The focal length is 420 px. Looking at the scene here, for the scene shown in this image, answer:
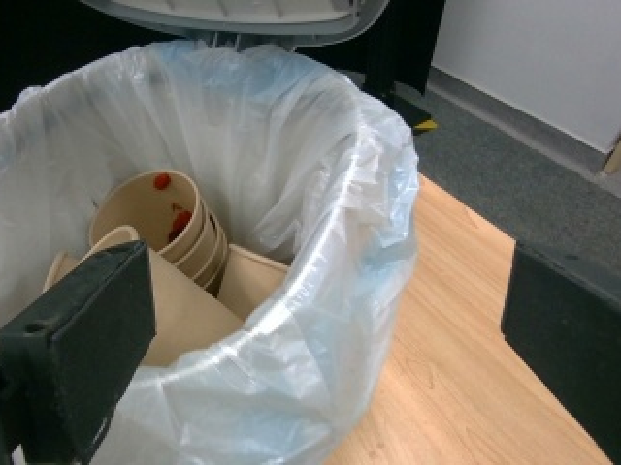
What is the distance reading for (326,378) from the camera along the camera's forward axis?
0.136 meters

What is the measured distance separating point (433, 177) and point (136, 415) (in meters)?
1.430

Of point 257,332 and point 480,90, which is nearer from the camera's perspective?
point 257,332

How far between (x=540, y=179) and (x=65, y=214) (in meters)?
1.483

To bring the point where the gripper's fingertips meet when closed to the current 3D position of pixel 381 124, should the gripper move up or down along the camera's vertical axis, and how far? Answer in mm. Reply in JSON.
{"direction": "up", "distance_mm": 60}

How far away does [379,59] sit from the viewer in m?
1.498

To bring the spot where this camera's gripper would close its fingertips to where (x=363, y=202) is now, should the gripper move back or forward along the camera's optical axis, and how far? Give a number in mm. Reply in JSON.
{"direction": "forward", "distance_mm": 63}

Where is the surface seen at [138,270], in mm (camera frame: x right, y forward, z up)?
(-35, 84, -8)

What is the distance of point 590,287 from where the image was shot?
7.3 centimetres

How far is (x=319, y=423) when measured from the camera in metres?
0.139

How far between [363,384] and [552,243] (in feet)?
4.134

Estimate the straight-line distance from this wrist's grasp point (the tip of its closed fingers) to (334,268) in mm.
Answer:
35

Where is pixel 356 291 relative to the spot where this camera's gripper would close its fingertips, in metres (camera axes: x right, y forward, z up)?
(0.015, 0.061, -0.016)

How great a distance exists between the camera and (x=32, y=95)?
8.74 inches

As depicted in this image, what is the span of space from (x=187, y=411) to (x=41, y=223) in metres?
0.173

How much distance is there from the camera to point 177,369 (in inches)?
4.64

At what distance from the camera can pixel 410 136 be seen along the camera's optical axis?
226mm

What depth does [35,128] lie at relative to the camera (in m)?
0.223

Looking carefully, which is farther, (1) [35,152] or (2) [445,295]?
(2) [445,295]

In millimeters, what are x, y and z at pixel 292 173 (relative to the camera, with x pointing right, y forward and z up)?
(-11, 256, 36)

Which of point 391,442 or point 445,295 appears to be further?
point 445,295

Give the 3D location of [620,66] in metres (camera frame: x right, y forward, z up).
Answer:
(0.883, 1.236, 0.474)

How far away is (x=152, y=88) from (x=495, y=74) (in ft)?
5.250

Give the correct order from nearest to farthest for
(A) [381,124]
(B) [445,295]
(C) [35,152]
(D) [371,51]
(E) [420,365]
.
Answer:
1. (A) [381,124]
2. (C) [35,152]
3. (E) [420,365]
4. (B) [445,295]
5. (D) [371,51]

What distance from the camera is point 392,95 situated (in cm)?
162.3

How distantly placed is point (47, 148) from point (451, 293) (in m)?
0.358

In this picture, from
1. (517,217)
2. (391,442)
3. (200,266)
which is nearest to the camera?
(200,266)
